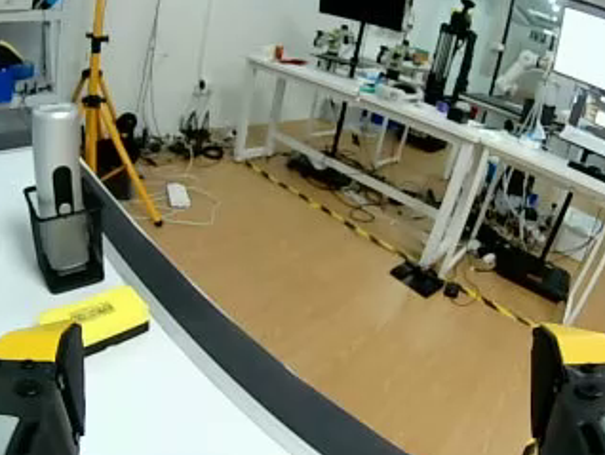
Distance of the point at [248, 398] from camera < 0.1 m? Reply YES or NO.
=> NO
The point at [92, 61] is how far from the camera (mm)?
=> Roughly 1630 mm from the viewpoint.
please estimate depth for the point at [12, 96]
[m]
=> 1.482 m.
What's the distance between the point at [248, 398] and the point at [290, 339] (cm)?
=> It's about 117.5 cm.
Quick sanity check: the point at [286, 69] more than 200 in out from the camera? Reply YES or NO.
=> NO
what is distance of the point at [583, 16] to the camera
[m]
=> It's 1.416 m away.
